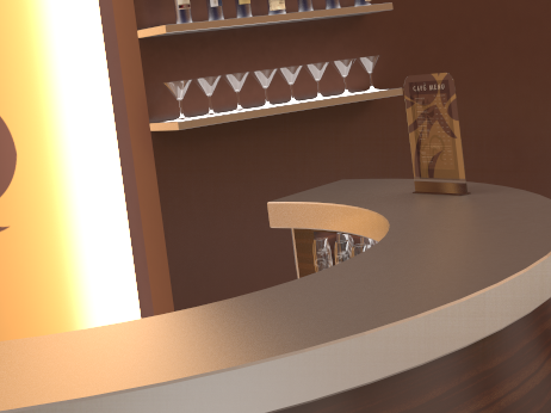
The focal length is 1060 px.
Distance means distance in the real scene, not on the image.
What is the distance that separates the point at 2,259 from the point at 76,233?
43 cm

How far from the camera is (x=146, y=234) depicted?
4.98 meters

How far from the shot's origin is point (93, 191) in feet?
17.9

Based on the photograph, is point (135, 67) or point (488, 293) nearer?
point (488, 293)

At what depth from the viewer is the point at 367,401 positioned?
2097 mm

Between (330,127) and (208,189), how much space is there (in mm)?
758

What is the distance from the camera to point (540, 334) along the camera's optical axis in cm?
257

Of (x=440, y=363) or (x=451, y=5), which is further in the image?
(x=451, y=5)

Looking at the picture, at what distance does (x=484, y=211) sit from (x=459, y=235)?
0.36 meters

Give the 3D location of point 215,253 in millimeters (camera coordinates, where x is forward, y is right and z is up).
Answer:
(5003, -283, -219)

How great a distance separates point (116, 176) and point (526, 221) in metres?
3.05

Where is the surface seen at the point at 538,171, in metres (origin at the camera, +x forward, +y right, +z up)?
(5.84, 1.45, 0.20)

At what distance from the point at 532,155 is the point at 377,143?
38.0 inches

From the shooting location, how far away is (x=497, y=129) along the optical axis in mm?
5730

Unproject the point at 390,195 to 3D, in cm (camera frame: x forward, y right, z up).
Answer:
(377, 41, 4)

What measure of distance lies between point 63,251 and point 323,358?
3.57 m

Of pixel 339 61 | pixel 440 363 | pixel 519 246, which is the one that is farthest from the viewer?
pixel 339 61

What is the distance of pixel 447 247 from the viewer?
2715 mm

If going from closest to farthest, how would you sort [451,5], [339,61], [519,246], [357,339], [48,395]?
[48,395] → [357,339] → [519,246] → [339,61] → [451,5]

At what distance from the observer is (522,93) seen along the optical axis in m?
5.76

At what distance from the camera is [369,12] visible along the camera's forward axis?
16.8 ft

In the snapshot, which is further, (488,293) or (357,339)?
(488,293)

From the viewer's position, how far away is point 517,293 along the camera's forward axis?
2.33 m
